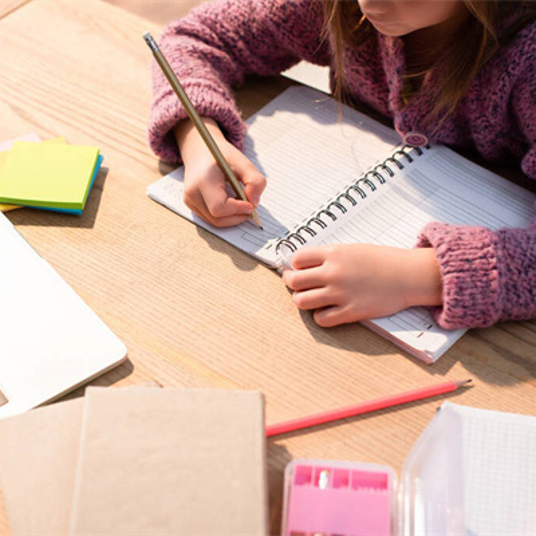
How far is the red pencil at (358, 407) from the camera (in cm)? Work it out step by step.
Edge pixels: (265, 432), (472, 380)
Real span across the line of sight ≈ 16.9 cm
Span in the image = √((472 - 265)² + (432 - 380)²) = 213 px
Focal length ≈ 690 px
Distance from the camera = focal length × real span / span in the image = 690 × 16.9 / 213 = 54.7 cm
